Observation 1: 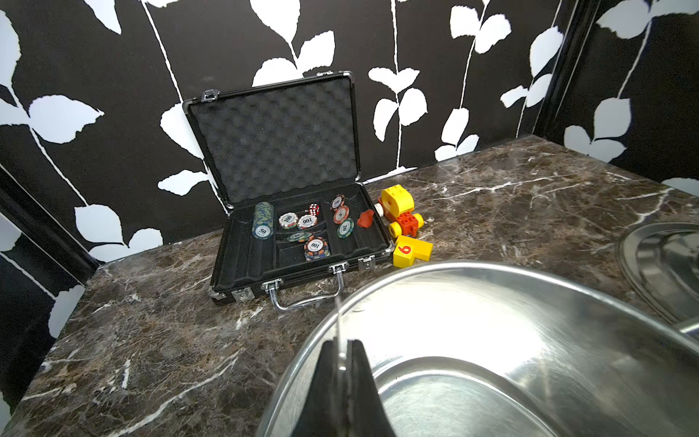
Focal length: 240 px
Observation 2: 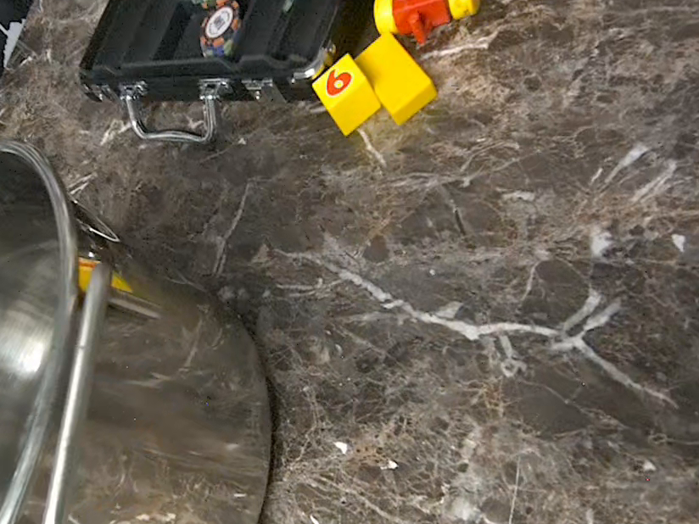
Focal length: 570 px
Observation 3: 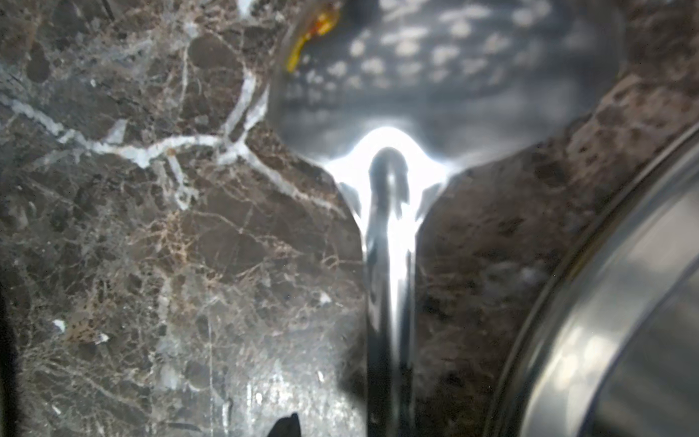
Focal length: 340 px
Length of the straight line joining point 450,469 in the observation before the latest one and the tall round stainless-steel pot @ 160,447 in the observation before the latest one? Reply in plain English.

roughly 5.6 inches

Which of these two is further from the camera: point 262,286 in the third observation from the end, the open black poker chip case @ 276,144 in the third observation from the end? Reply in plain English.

I'd go with the open black poker chip case @ 276,144 in the third observation from the end.

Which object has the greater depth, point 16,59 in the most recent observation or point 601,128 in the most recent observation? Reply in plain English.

Point 16,59 in the most recent observation is the more distant one.

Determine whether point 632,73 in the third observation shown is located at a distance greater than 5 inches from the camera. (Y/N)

N

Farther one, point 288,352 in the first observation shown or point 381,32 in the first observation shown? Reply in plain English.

Probably point 381,32 in the first observation shown.

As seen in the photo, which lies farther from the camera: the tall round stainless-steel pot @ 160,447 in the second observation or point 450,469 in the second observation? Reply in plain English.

Point 450,469 in the second observation, I'd say.

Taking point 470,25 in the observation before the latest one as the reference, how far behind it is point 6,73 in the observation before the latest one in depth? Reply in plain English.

Roughly 11.6 inches farther from the camera.

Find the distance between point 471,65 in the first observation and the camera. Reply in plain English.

22.5 inches from the camera.

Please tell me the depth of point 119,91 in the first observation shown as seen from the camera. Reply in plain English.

15.6 inches, roughly.

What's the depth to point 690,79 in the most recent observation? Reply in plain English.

It's about 3.2 inches away.

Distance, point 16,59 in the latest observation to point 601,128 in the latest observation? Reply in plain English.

I'd say 9.4 inches.

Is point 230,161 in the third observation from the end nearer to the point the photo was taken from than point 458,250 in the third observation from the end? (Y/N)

N

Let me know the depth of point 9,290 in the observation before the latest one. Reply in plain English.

The depth is 12.1 inches.

